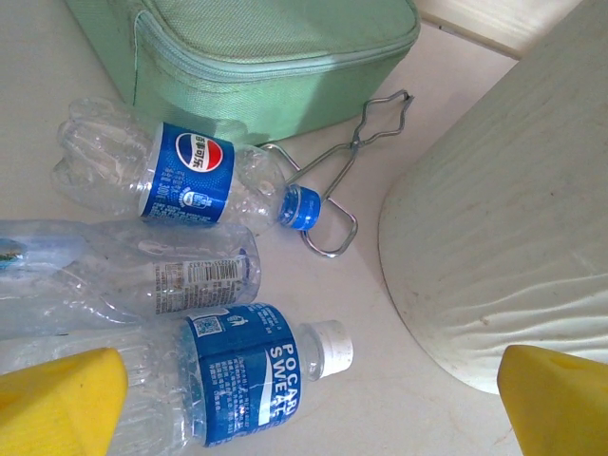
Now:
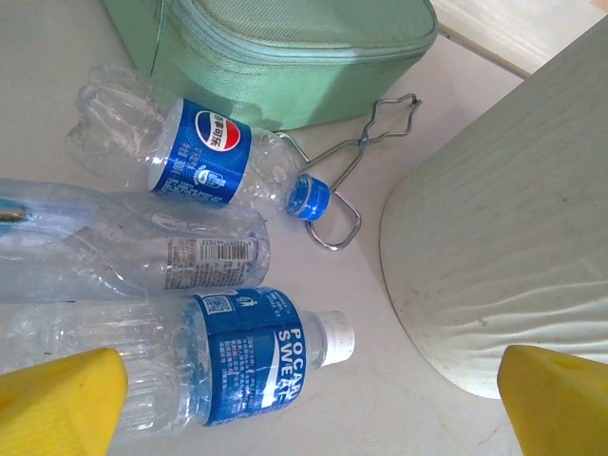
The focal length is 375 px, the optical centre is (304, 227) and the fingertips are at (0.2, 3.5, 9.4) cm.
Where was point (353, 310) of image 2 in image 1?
[354, 316]
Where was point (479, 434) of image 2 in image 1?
[494, 433]
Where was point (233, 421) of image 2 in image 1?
[232, 440]
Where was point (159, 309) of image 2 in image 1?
[149, 335]
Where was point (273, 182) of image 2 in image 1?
[260, 197]
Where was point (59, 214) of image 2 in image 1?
[46, 251]
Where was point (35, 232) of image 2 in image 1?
[23, 270]
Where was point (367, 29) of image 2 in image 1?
[345, 34]
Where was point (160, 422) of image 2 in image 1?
[156, 447]
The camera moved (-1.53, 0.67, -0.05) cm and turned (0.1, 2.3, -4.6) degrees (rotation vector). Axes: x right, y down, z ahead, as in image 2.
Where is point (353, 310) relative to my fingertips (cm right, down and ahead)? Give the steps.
In image 1: (354, 316)
Lens distortion: small
With the camera's turn undone = (354, 316) rotated by (-0.1, -2.3, 4.6) degrees = (332, 319)
Shift in x = 332 - 353 = -21 px
Pixels from centre = 332 - 304 = 28 px
Depth = (focal length · move right - pixels from centre · move ahead) / shift = (375 · (-1.53) - 28 · (-0.05)) / (-21) = (-573.75 - (-1.4)) / (-21) = -572.35 / (-21) = 27.3 cm
Right of the camera = (x - centre x) · depth / focal length = (353 - 304) · 27.3 / 375 = 3.6 cm
Down from the camera = (y - centre y) · depth / focal length = (310 - 227) · 27.3 / 375 = 6.0 cm
From the fingertips = (right, down, depth) - fingertips = (3.6, 6.0, 27.3) - (0.2, 3.5, 9.4) = (3.4, 2.5, 17.9) cm
Would closing now pinch that exact spot? no
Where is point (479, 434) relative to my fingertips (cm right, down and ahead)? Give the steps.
In image 1: (494, 433)
Lens distortion: small
With the camera's turn undone = (494, 433) rotated by (-0.1, -2.3, 4.6) degrees = (459, 444)
Shift in x = 459 - 479 = -20 px
Pixels from centre = 459 - 304 = 155 px
Depth = (focal length · move right - pixels from centre · move ahead) / shift = (375 · (-1.53) - 155 · (-0.05)) / (-20) = (-573.75 - (-7.75)) / (-20) = -566 / (-20) = 28.3 cm
Right of the camera ≈ 13.4 cm
Down from the camera ≈ 15.9 cm
From the fingertips = (right, down, depth) - fingertips = (13.4, 15.9, 28.3) - (0.2, 3.5, 9.4) = (13.2, 12.4, 18.9) cm
Would closing now pinch that exact spot? no
